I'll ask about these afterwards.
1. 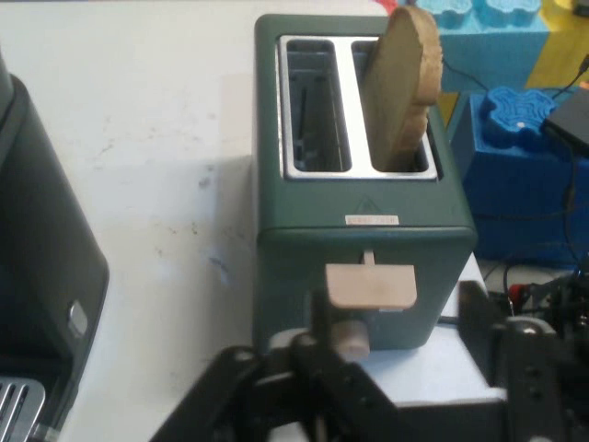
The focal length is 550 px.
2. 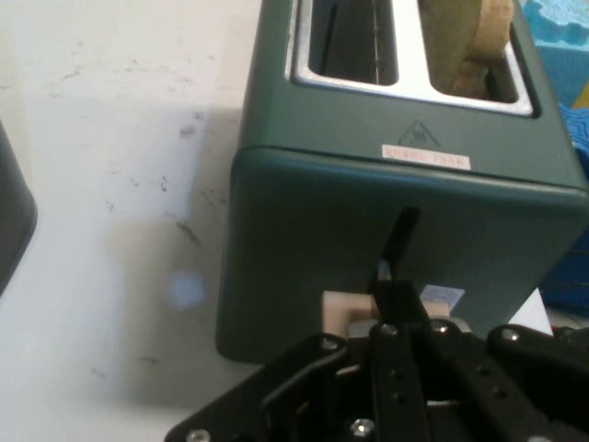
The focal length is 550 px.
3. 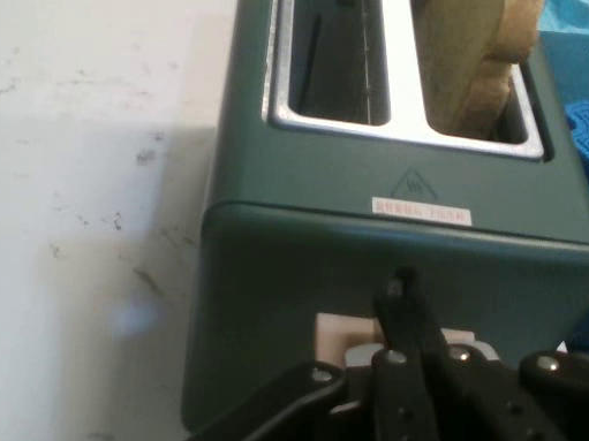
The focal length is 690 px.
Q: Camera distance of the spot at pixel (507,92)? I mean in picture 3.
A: The camera is 25.6 cm from the spot at pixel (507,92).
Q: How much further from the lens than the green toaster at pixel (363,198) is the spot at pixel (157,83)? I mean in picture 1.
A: Around 28.7 cm deeper.
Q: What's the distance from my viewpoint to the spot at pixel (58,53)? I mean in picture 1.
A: 62.8 cm.
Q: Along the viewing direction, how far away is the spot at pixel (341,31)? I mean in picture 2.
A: The camera is 33.1 cm from the spot at pixel (341,31).
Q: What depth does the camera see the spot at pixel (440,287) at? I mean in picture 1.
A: Roughly 35.2 cm.
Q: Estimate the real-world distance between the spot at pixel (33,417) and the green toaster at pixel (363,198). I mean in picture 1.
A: My estimate is 25.9 cm.
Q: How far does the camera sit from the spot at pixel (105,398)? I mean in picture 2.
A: About 27.8 cm.
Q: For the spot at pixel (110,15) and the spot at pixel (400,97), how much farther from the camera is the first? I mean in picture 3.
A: The spot at pixel (110,15) is farther by 26.7 cm.
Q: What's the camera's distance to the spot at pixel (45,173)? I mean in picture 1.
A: I'd estimate 33.8 cm.
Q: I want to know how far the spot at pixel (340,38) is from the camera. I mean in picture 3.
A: That's 34.9 cm.
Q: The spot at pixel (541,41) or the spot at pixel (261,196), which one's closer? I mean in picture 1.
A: The spot at pixel (261,196), by the look of it.
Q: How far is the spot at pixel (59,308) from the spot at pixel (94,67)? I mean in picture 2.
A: Straight line: 21.3 cm.
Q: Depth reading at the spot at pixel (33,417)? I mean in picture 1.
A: Approximately 36.8 cm.
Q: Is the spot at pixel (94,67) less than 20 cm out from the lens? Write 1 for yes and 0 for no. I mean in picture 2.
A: 0
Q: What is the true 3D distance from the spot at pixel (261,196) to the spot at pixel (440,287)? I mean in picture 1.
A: I'd say 12.8 cm.
